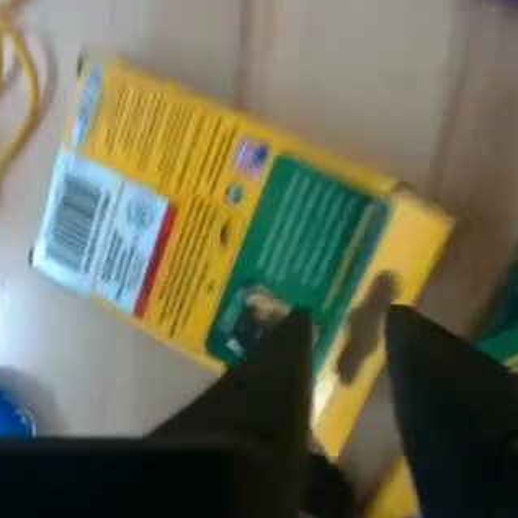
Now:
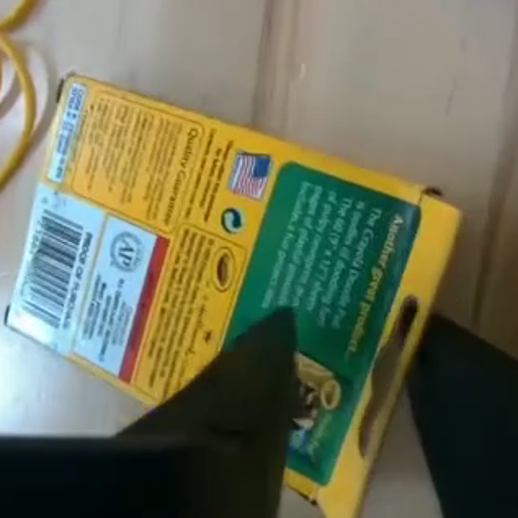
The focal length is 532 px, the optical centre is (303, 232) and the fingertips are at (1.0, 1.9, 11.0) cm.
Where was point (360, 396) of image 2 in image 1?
[335, 337]
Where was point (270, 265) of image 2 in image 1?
[264, 234]
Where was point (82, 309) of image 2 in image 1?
[101, 258]
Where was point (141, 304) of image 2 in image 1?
[153, 257]
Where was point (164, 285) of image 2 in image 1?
[173, 243]
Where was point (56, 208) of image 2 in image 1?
[76, 171]
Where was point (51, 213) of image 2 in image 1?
[72, 175]
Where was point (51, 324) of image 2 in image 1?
[72, 269]
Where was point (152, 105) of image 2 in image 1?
[166, 89]
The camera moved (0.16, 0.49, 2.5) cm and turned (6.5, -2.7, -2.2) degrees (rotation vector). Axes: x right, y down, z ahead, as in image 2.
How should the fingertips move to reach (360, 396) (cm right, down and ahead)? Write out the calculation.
In image 1: (335, 337)
Lens distortion: small
With the camera's turn undone = (335, 337) rotated by (-6.5, 2.7, 2.2) degrees = (356, 404)
Shift in y = 404 - 396 = 8 px, too small to triangulate
Depth by eye ≈ 9.3 cm
Right of the camera = (x - centre x) × depth / focal length = (360 - 303) × 9.3 / 532 = 1.0 cm
Down from the camera = (y - centre y) × depth / focal length = (396 - 232) × 9.3 / 532 = 2.9 cm
From the fingertips = (right, down, depth) - fingertips = (1.0, 2.9, 9.3) - (1.0, 1.9, 11.0) = (0.0, 1.0, -1.7) cm
Between the fingers? yes
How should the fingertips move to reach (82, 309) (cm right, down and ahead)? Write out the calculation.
In image 1: (101, 258)
Lens distortion: small
With the camera's turn undone = (101, 258) rotated by (-6.5, 2.7, 2.2) degrees = (125, 311)
Shift in x = 125 - 82 = 43 px
Pixels from centre = 125 - 303 = -178 px
Depth = (focal length × move right - pixels from centre × move ahead) / shift = (532 × 0.16 - (-178) × 2.5) / 43 = (85.12 - (-445)) / 43 = 530.12 / 43 = 12.3 cm
Right of the camera = (x - centre x) × depth / focal length = (82 - 303) × 12.3 / 532 = -5.1 cm
Down from the camera = (y - centre y) × depth / focal length = (309 - 232) × 12.3 / 532 = 1.8 cm
From the fingertips = (right, down, depth) - fingertips = (-5.1, 1.8, 12.3) - (1.0, 1.9, 11.0) = (-6.1, -0.1, 1.3) cm
Between the fingers? no
